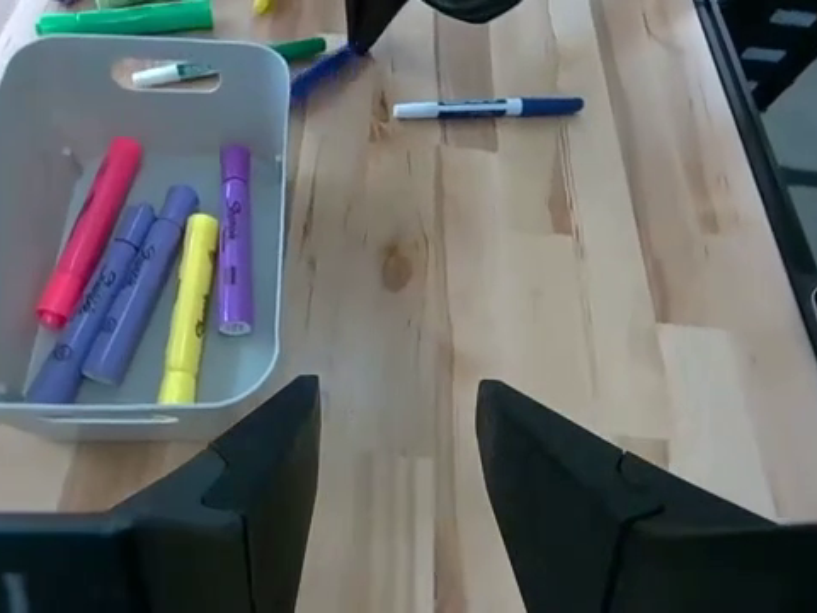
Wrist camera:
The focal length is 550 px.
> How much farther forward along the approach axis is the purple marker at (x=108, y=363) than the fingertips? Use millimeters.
That'd be 151 millimeters.
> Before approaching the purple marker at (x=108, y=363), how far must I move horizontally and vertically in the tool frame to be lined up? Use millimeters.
Go 135 millimeters left and 61 millimeters down.
